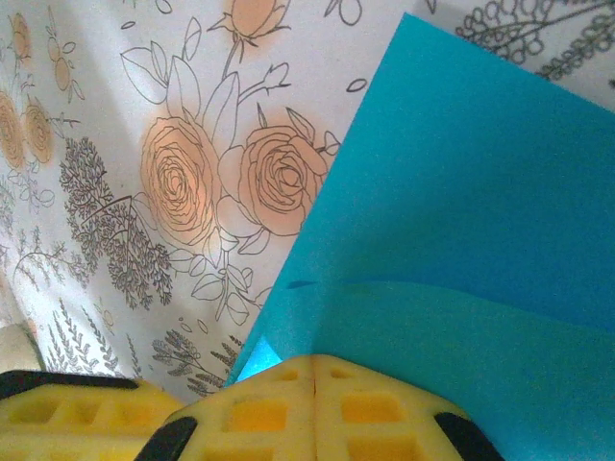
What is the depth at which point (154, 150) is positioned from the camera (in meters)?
0.12

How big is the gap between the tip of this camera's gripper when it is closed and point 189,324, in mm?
53

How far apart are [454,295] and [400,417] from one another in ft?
0.08

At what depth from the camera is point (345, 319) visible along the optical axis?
3.23 inches

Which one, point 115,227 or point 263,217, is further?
point 115,227

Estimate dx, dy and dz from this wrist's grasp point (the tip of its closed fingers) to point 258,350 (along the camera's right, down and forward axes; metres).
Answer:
(-0.015, -0.003, 0.009)

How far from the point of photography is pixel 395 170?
68 mm

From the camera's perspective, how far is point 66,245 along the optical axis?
0.586ft

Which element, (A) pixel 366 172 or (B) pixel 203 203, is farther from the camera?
(B) pixel 203 203

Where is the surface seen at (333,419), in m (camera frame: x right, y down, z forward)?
(0.004, 0.031, 0.062)

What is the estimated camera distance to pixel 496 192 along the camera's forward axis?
59 millimetres

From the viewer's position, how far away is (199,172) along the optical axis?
0.347 ft

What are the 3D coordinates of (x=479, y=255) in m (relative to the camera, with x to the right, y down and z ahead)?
(0.028, 0.004, 0.062)

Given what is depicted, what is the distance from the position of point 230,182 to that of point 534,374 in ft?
0.26

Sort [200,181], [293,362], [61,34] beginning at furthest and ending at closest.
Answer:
[61,34], [200,181], [293,362]

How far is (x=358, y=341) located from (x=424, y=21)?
0.203 ft

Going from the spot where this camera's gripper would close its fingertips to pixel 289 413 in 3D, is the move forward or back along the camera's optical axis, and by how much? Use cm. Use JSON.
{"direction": "back", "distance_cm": 2.8}

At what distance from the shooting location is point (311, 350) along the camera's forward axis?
0.09 m

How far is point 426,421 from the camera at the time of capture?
0.06m

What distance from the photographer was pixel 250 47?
3.34 inches

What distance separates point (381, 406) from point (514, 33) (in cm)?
6.7

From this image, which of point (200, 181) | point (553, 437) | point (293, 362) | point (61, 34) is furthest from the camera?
point (61, 34)

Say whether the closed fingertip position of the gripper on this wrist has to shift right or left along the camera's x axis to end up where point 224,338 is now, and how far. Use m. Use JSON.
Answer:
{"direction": "left", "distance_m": 0.028}

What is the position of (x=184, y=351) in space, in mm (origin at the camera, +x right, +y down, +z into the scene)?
(-45, 43, 133)

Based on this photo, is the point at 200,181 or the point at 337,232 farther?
the point at 200,181

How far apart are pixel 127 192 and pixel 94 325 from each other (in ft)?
0.28

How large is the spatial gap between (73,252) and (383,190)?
0.540ft
